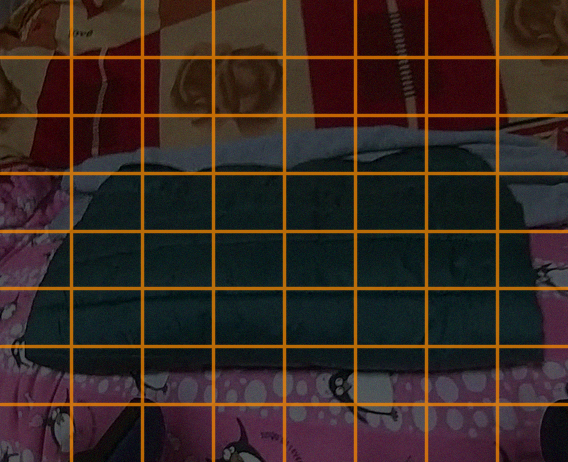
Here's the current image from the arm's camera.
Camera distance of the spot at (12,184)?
715 mm
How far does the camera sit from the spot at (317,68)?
640 mm
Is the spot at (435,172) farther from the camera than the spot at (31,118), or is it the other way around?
the spot at (31,118)
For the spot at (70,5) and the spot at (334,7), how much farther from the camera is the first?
159 mm
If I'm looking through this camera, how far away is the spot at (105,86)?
776 mm
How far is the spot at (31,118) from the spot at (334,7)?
572 mm
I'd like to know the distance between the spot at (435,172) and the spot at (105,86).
644 mm
